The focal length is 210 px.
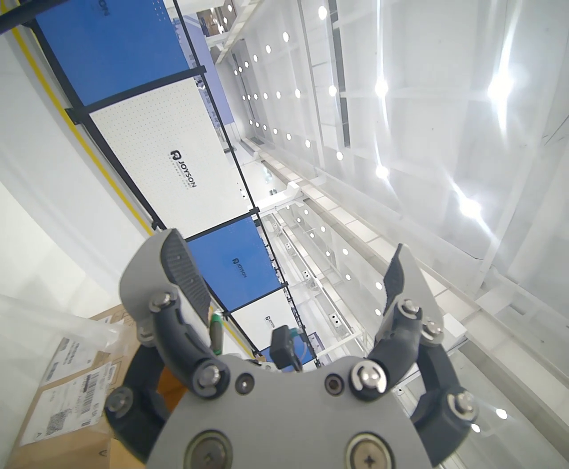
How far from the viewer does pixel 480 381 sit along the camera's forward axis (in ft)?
21.705

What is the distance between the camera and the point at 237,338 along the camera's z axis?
11.546ft

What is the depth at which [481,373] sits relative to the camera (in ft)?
22.082

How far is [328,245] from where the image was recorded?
40.708 ft

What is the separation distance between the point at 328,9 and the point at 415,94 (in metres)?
5.399

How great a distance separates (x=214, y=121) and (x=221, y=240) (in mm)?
1391

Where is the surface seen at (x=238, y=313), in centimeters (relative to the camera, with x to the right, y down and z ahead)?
(-84.3, 130.5, 348.5)

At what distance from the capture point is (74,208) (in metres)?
1.299

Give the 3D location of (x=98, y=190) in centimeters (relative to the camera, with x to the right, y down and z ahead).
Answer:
(-153.5, -35.3, 162.1)

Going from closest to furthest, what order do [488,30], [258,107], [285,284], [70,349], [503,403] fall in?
1. [70,349]
2. [285,284]
3. [488,30]
4. [503,403]
5. [258,107]

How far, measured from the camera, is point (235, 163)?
7.711ft

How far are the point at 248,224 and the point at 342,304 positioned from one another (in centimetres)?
904.6

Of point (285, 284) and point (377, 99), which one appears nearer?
point (285, 284)

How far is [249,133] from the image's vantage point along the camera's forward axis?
53.934 ft

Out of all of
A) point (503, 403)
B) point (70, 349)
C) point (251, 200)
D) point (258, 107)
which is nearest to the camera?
point (70, 349)

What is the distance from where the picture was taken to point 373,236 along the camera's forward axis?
10474 millimetres

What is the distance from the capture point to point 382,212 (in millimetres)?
10358

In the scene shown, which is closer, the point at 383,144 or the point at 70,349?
the point at 70,349

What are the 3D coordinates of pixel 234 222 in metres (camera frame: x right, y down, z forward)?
(-0.703, -0.155, 2.695)

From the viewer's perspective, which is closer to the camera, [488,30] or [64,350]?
[64,350]

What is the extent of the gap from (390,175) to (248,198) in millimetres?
8781

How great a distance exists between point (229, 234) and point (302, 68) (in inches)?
476.83

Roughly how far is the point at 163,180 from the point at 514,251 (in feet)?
30.806
